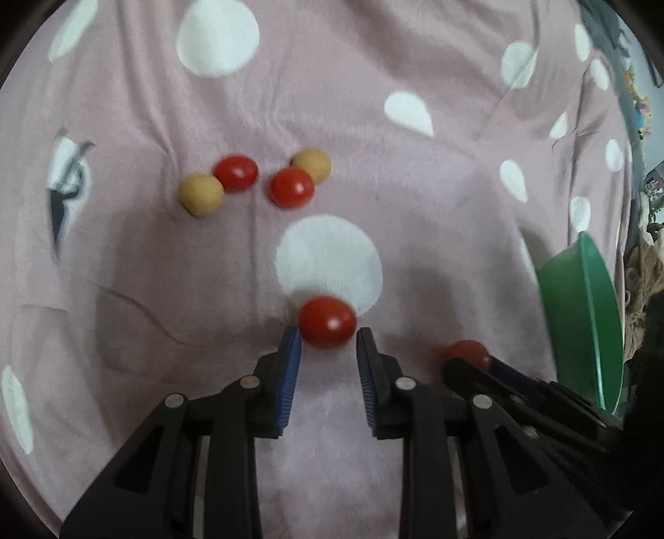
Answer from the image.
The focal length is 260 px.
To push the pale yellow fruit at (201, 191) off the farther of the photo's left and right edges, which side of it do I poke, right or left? left
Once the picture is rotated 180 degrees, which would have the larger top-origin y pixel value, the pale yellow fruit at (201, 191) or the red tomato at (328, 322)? the pale yellow fruit
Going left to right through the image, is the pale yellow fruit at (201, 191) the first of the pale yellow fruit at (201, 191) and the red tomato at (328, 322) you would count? yes
